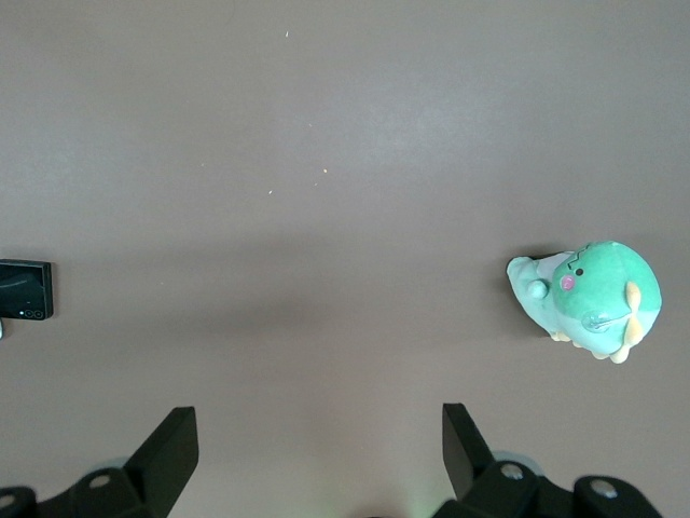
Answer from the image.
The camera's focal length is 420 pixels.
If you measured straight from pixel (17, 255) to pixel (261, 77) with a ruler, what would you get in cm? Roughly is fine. 43 cm
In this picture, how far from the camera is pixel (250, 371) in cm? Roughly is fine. 62 cm
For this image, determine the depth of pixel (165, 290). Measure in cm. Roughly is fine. 60 cm
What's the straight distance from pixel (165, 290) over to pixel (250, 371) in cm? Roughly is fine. 17 cm
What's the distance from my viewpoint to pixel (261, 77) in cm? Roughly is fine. 54 cm
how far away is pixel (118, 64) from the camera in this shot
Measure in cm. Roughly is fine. 54 cm
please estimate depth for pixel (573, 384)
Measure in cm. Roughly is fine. 63 cm
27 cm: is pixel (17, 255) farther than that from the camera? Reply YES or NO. YES
